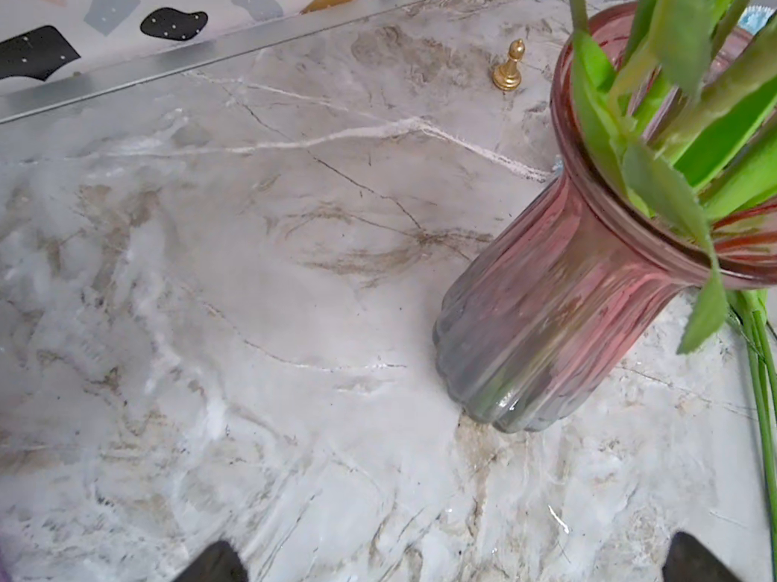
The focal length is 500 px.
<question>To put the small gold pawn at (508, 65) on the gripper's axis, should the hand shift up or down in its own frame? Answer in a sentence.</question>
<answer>For pointing at the small gold pawn at (508, 65), the required vertical shift in the gripper frame is up.</answer>
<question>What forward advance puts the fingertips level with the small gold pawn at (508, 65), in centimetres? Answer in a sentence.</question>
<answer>Ignoring sideways offset, the small gold pawn at (508, 65) is ahead of the fingertips along the gripper's pointing direction by 40.0 centimetres.</answer>
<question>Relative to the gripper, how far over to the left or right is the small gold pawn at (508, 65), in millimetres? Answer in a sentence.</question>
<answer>The sideways correction needed to align the end effector with the small gold pawn at (508, 65) is 47 millimetres to the right.</answer>
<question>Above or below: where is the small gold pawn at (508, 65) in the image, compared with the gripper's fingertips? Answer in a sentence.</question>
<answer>The small gold pawn at (508, 65) appears above the gripper's fingertips in the image.</answer>
